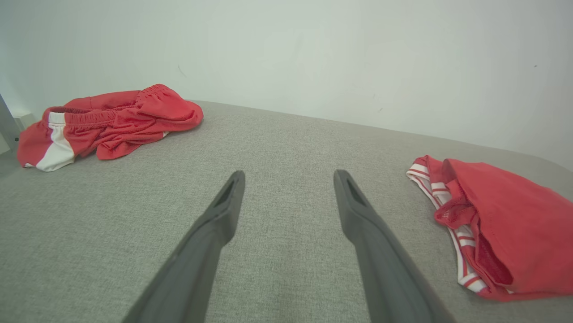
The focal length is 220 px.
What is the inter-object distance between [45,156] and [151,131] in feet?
0.395

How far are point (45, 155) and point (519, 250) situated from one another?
20.41 inches

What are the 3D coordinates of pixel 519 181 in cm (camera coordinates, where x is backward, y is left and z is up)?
(-24.4, -27.6, -1.3)

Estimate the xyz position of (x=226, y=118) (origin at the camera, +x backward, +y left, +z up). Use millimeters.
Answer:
(-401, 111, 97)

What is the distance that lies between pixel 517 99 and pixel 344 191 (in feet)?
2.742

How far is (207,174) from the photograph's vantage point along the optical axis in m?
0.261

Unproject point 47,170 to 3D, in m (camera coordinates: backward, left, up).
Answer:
(-0.244, 0.286, 0.001)

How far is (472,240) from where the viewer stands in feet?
0.705

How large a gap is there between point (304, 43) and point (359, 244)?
0.586 metres

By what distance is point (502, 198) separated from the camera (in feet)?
0.733

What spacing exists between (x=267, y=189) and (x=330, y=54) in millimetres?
465

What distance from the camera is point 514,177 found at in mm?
249

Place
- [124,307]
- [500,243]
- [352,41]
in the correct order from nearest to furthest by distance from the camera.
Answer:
[124,307] → [500,243] → [352,41]

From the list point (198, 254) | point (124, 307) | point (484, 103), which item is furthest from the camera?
point (484, 103)

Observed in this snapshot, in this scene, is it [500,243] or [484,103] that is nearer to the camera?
[500,243]

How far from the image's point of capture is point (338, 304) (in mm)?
171

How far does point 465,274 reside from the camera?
7.74 inches

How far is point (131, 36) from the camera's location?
55.2cm

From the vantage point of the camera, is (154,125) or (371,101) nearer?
(154,125)

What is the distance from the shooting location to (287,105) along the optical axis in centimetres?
63.3

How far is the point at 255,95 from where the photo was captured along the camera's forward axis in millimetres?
622

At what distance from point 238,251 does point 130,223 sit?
0.352ft

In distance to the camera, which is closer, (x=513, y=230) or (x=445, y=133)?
(x=513, y=230)
